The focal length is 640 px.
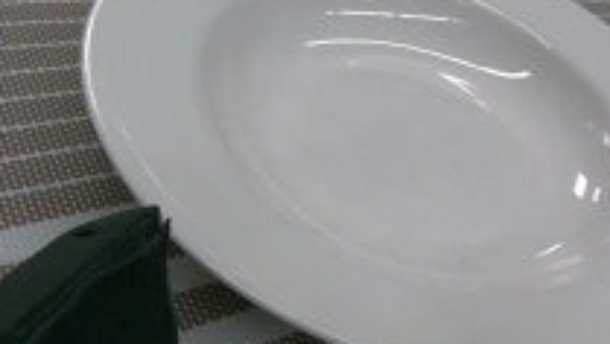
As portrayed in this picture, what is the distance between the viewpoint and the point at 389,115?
237 millimetres

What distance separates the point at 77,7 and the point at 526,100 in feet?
0.578

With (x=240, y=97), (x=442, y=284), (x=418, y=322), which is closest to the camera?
(x=418, y=322)

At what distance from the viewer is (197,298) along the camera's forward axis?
17.4cm

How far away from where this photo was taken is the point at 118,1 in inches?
7.92

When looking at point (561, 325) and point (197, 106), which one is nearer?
point (561, 325)

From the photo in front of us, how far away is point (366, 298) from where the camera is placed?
0.147 m

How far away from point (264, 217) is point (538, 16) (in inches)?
6.69

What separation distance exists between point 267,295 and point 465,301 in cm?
5.2

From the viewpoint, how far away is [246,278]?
140 mm

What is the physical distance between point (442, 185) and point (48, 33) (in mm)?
147

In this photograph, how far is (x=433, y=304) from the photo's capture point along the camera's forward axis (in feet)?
0.495

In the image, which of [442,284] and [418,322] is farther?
[442,284]

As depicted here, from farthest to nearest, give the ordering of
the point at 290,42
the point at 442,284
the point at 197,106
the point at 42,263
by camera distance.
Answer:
the point at 290,42
the point at 197,106
the point at 442,284
the point at 42,263

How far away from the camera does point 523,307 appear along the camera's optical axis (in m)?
0.157

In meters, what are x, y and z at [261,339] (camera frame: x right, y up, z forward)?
(-0.011, -0.044, 0.168)

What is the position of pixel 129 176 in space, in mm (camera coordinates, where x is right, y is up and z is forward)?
(-39, -1, 154)

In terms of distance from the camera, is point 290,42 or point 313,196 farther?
point 290,42

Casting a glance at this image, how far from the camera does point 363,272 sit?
15.6cm

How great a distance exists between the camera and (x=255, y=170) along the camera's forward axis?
7.64 inches

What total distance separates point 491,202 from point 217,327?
10.6cm

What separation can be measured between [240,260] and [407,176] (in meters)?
0.091

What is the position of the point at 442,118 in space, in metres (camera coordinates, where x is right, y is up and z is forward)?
(0.053, 0.021, 0.243)
